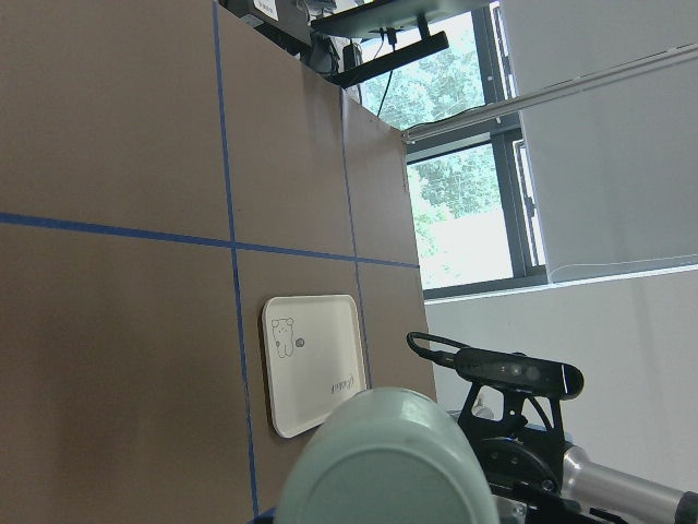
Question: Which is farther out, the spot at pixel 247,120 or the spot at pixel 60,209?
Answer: the spot at pixel 247,120

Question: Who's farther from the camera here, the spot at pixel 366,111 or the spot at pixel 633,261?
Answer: the spot at pixel 633,261

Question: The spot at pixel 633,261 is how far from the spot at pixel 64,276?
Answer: about 217.5 centimeters

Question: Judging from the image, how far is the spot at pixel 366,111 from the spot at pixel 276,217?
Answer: about 54.0 centimeters

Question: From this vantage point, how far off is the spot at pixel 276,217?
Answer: about 86.9 centimeters

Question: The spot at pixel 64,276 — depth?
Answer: about 52.6 centimeters

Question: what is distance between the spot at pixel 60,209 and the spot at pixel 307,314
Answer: about 46.3 centimeters

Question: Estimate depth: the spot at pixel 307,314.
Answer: about 90.6 centimeters

